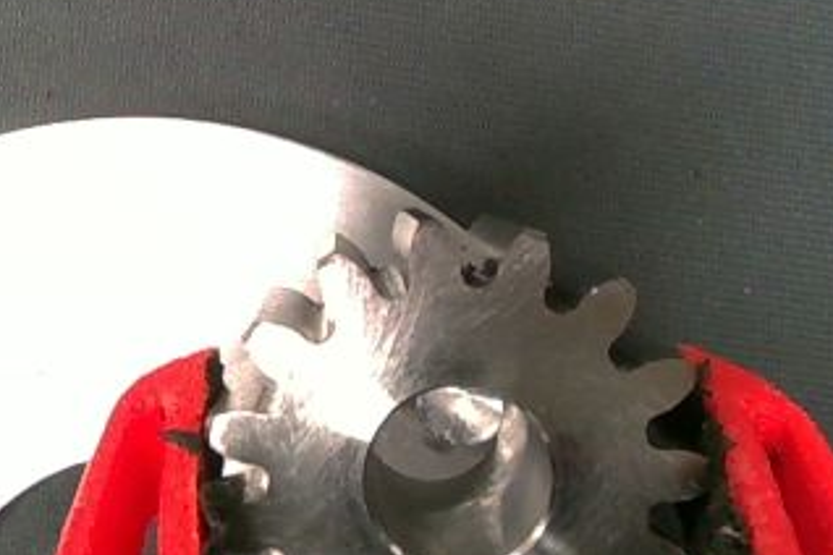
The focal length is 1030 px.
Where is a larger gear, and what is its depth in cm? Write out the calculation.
Position in the image: (444, 462)
Endpoints: (241, 496), (655, 446)
Apparent size = sqrt((655 - 241)^2 + (496 - 446)^2) = 417 px
Physical size: about 3.3 cm
Distance = focal length * physical size / apparent size = 1030 * 3.3 / 417 = 8.2 cm
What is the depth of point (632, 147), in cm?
14.7
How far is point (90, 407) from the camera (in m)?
0.134
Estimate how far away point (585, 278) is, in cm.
14.6
